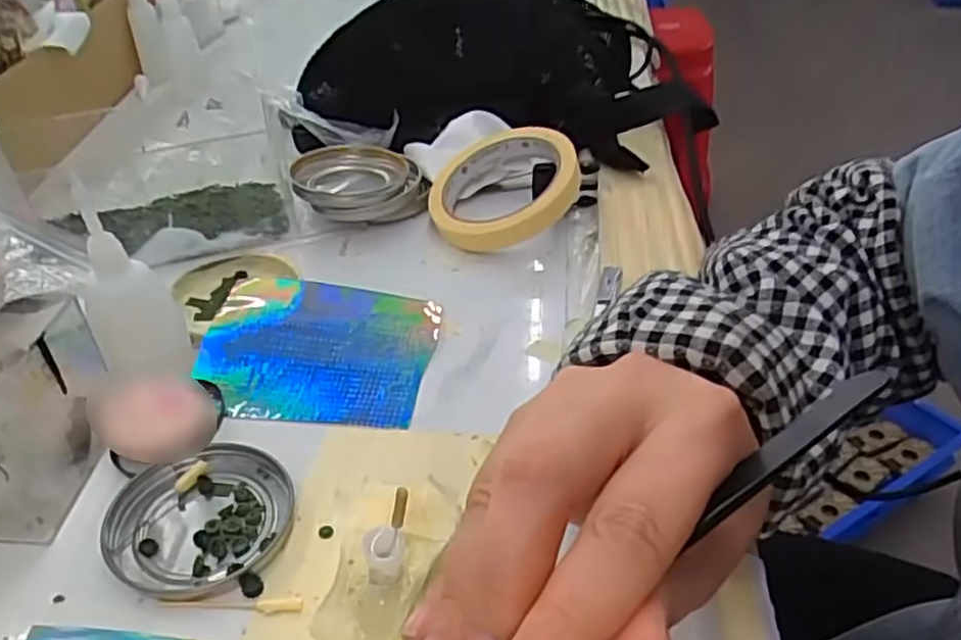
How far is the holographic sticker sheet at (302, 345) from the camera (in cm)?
39.2
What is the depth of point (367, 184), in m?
0.476
